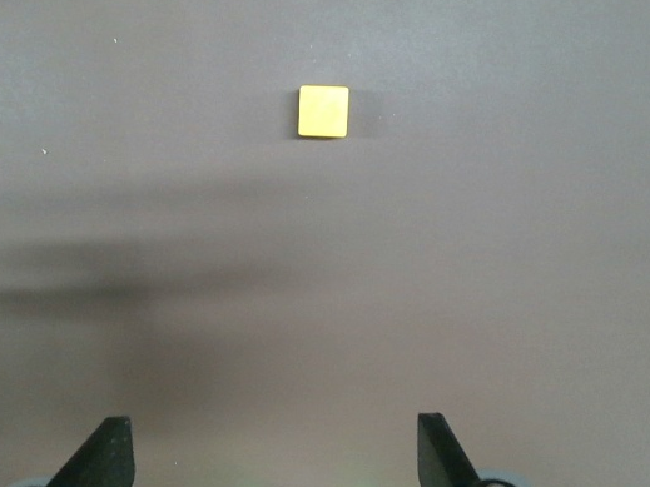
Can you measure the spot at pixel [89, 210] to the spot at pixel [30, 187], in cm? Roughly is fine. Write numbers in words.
Seven centimetres
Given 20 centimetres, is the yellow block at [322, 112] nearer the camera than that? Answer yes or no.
No
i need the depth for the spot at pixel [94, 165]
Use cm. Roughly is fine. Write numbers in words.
Fifty-five centimetres
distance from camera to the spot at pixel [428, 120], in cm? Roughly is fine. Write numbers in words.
Fifty-four centimetres
